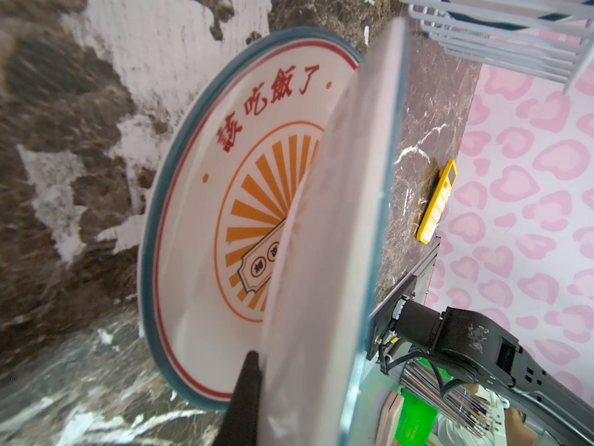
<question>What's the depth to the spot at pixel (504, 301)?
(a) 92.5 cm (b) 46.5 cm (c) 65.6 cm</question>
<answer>c</answer>
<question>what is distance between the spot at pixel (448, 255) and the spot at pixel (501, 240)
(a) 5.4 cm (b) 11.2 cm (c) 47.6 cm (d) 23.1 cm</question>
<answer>b</answer>
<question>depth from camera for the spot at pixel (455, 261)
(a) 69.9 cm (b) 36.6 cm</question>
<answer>a</answer>
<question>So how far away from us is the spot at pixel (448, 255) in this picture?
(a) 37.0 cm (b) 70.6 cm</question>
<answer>b</answer>
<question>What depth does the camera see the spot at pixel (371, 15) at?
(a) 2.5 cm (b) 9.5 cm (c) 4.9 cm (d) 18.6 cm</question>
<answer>d</answer>
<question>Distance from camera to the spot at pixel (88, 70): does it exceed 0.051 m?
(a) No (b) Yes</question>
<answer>b</answer>
